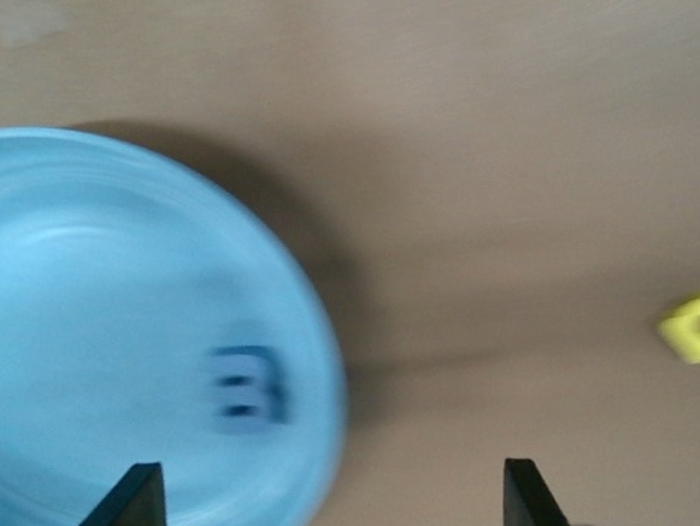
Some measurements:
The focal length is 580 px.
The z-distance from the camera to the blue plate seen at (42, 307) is 9.0 inches.
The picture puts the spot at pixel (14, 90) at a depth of 8.2 inches.
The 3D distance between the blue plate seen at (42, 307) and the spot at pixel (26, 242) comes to 1.0 inches.
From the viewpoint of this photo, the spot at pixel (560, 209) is 8.2 inches away.
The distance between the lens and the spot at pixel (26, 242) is 8.7 inches.
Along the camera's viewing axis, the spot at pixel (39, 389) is 9.5 inches out.
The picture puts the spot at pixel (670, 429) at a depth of 9.2 inches.
